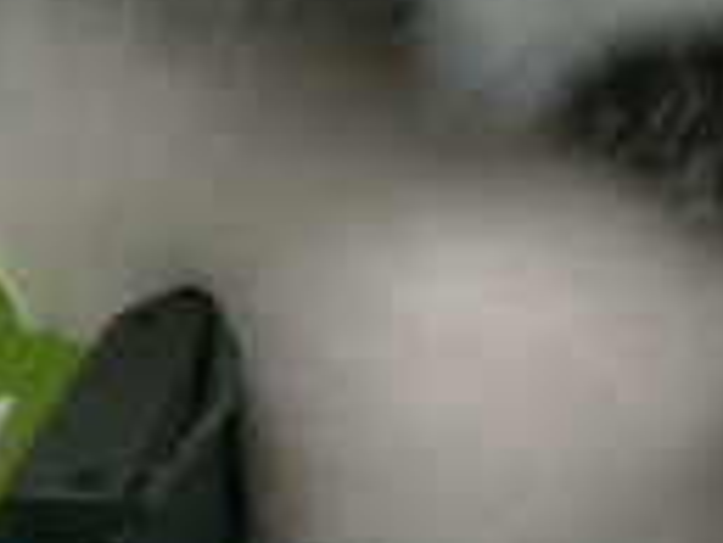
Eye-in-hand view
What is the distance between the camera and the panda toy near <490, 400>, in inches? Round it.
4
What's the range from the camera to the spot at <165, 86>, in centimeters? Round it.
11
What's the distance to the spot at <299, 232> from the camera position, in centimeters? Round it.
10
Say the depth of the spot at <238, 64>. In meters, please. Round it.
0.10
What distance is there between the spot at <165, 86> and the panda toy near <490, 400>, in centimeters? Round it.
4
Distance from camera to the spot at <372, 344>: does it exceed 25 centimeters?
nope
